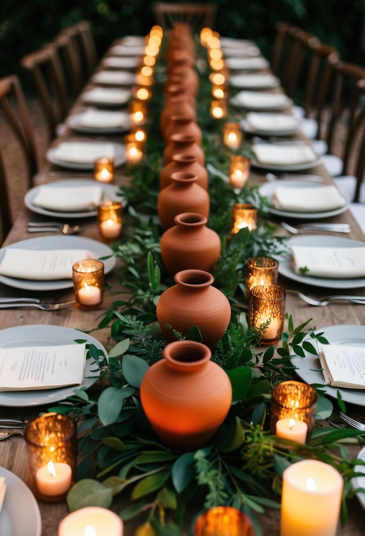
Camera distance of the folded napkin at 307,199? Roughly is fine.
2.3 meters
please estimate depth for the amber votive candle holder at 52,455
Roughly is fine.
1.3 meters
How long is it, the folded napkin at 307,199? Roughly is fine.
0.2 meters
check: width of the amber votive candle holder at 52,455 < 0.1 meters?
yes
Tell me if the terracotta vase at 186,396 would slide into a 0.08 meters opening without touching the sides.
no
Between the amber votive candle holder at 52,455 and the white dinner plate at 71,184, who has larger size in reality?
the white dinner plate
